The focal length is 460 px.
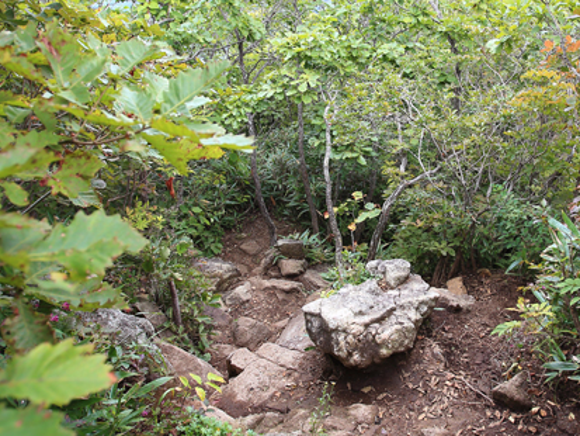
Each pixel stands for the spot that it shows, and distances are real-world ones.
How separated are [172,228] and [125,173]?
61.4 inches

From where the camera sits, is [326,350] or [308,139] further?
[308,139]

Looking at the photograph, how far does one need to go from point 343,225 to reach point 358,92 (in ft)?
8.83

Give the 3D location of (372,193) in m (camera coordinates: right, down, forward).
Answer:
(1.21, -0.35, 6.50)

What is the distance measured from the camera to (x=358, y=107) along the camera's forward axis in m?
5.25

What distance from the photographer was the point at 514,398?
271cm

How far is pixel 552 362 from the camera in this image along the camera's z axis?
2.59 metres

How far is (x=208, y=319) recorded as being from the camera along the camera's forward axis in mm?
4669

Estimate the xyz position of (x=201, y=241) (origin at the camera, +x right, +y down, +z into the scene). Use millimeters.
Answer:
(-1248, 334, 6947)

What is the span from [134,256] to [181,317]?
0.72m

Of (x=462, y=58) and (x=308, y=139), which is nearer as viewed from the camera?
(x=462, y=58)

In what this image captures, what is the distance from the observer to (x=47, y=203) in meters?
2.74

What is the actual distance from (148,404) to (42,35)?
2075mm

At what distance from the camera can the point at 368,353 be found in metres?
3.41

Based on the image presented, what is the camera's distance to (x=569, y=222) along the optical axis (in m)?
2.79

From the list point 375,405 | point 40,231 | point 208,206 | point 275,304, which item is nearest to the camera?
point 40,231

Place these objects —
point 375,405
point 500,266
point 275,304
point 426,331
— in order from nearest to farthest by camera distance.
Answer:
point 375,405, point 426,331, point 500,266, point 275,304

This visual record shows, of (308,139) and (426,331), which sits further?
(308,139)

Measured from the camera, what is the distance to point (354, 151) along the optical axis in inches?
213

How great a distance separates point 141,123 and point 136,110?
0.03 m

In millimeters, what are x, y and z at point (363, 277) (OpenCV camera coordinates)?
(746, 596, 4556)

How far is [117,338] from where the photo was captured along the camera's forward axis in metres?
3.13

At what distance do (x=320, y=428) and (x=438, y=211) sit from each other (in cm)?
288
